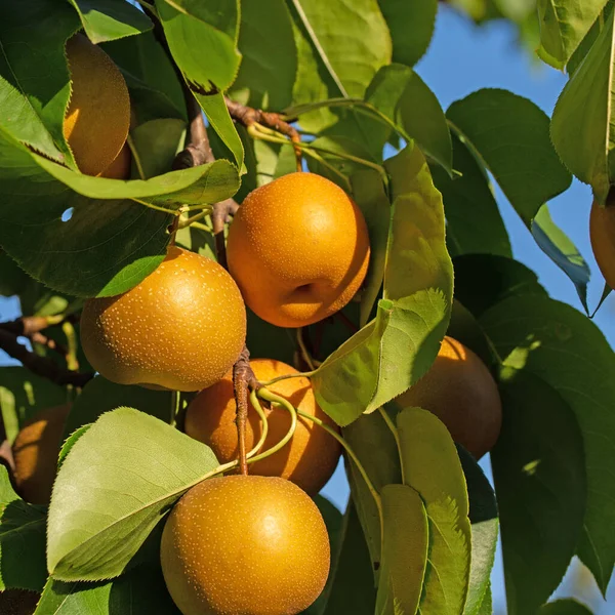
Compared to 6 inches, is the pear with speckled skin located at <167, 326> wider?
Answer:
no
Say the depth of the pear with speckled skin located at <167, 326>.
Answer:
Somewhere near 25.8 inches.
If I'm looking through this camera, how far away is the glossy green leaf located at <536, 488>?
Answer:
29.7 inches from the camera.
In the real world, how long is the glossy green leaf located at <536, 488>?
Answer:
Looks like 4.6 inches.
